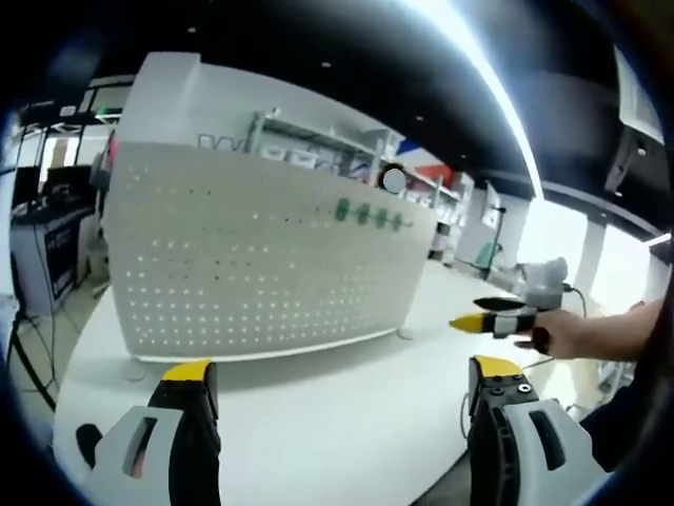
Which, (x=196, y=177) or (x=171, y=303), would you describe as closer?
(x=196, y=177)

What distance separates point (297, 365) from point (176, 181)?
15.63 inches

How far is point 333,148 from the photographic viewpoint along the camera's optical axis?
284.8cm

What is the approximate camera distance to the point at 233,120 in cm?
211.2

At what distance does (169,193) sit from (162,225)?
4.5 centimetres

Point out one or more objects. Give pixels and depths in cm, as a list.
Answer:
- white perforated mounting plate (253,258): 33.7 cm
- white table (337,406): 33.2 cm

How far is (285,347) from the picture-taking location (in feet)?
1.421

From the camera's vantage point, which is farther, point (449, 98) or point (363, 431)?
point (449, 98)

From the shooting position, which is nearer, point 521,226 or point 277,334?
point 277,334

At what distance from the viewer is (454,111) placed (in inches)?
92.82

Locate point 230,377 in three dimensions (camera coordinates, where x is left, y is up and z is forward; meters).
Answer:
(0.199, -0.217, 0.326)

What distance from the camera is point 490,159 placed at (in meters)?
3.416

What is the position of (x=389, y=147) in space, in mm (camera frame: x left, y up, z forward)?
(-692, 1568, 2862)

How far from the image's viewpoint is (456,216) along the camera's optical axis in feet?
14.424

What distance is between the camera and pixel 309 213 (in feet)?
1.201

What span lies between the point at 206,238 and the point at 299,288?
189 mm

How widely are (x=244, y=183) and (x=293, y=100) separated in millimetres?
2898

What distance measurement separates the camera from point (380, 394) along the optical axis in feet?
1.236
